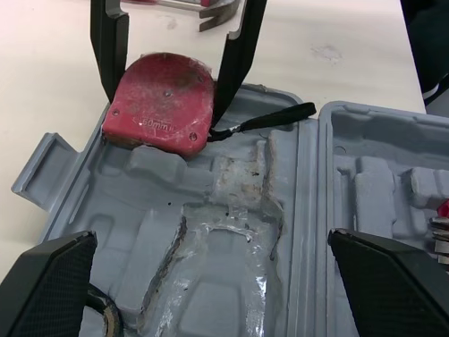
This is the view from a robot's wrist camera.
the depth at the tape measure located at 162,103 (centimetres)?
19.8 centimetres.

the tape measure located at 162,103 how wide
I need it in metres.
0.056 metres.

